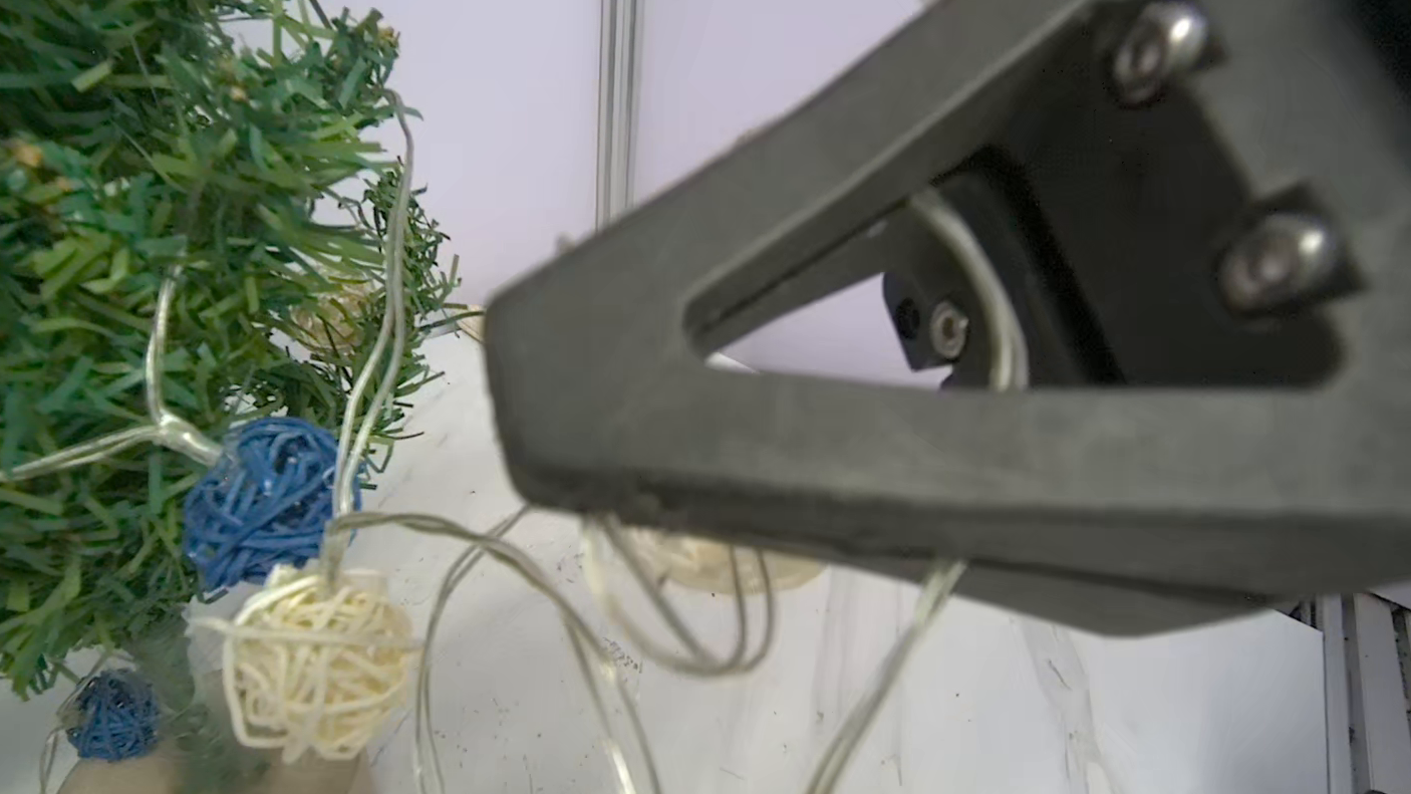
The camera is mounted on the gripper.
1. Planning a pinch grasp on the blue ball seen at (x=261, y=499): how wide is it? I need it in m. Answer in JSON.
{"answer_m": 0.025}
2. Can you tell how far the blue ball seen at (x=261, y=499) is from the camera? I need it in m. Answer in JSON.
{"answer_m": 0.115}
